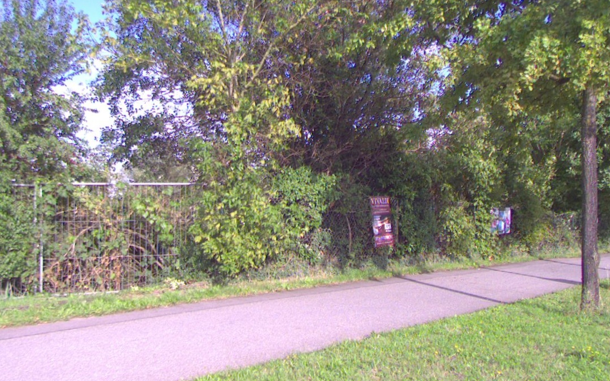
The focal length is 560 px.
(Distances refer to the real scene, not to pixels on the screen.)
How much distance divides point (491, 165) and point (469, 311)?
28.0 feet

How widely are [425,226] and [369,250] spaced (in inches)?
98.9

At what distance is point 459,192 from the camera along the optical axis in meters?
16.8

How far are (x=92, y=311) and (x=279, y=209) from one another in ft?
15.9

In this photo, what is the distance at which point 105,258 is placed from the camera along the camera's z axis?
9319 millimetres

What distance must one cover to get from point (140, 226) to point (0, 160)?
8.11 ft

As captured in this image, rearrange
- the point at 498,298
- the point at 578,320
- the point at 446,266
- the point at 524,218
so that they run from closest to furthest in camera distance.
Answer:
the point at 578,320
the point at 498,298
the point at 446,266
the point at 524,218

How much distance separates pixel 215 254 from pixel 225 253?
2.37 feet

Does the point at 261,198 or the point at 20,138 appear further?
the point at 261,198

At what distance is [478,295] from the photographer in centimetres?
1064

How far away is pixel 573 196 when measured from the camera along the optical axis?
30833 millimetres

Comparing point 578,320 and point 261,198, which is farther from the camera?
point 261,198

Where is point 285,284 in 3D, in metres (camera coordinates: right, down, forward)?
(-0.36, 1.66, 10.23)

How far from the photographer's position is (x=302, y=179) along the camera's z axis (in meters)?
11.6

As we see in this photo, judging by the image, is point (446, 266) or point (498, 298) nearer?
point (498, 298)

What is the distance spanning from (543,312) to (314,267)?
445 cm

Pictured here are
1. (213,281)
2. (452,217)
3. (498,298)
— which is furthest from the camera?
(452,217)

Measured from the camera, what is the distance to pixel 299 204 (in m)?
11.4

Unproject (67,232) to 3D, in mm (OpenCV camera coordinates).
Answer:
(-4303, 726, 9809)

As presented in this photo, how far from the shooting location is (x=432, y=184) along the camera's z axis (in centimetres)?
1824

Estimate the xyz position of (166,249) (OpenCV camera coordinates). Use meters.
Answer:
(-2.55, 1.05, 10.05)

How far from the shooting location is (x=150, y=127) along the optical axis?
11621 millimetres

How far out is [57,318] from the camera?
6768mm
